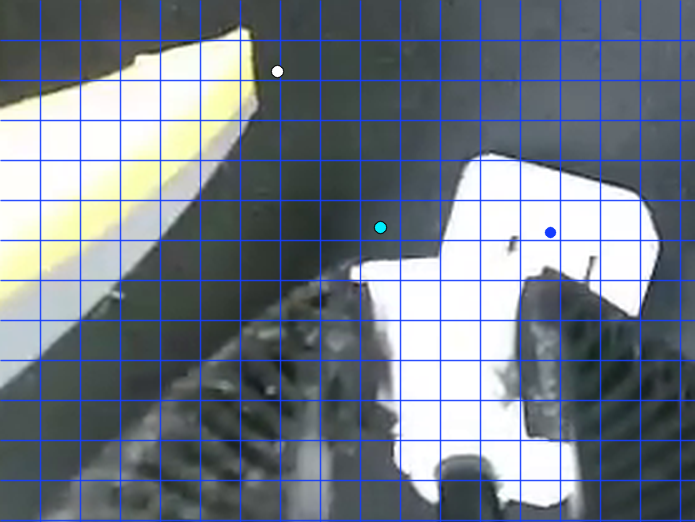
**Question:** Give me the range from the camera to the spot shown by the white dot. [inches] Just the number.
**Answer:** 7.2

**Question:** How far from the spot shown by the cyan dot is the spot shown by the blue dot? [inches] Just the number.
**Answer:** 1.2

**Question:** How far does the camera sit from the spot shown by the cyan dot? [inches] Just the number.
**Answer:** 7.4

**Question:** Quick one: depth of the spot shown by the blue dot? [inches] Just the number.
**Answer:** 6.7

